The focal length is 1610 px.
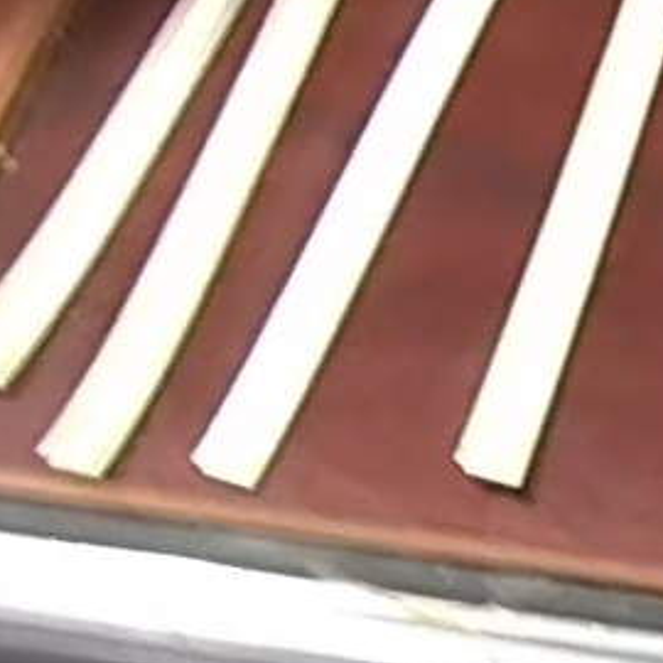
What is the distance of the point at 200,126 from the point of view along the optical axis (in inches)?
30.61

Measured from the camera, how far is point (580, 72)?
76.7cm

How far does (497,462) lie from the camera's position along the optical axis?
62.2 centimetres

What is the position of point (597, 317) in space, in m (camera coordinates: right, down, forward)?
(0.112, -0.006, 0.678)

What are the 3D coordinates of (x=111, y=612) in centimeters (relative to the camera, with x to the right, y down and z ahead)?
(-9.2, 11.8, 67.4)

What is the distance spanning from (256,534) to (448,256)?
0.152m

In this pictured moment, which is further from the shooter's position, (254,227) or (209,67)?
(209,67)

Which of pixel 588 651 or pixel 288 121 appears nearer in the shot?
pixel 588 651

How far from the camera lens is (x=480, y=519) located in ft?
2.029

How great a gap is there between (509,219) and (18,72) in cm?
26.1

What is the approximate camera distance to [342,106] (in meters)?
0.769

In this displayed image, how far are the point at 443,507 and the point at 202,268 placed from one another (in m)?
0.170

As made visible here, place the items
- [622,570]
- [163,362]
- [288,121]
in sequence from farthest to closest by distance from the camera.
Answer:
[288,121], [163,362], [622,570]

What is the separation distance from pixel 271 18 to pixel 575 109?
17.2 centimetres

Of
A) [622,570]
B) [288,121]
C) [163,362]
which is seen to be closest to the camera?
[622,570]

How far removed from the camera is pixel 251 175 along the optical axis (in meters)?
0.752

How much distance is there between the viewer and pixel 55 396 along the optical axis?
67.1 cm

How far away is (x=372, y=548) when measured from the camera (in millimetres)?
638

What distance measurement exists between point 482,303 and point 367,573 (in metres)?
0.125

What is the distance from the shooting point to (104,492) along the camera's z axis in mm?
643

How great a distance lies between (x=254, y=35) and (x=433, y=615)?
324 mm

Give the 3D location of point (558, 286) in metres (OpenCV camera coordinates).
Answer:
(0.096, -0.019, 0.686)
